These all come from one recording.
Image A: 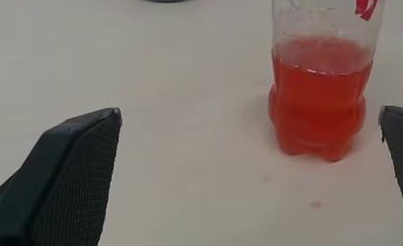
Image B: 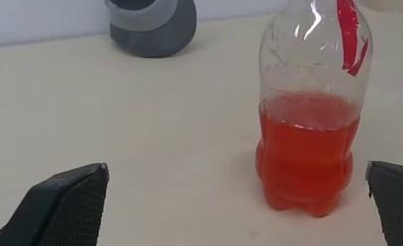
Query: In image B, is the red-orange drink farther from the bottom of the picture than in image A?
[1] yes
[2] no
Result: 2
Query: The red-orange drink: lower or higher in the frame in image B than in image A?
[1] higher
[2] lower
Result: 2
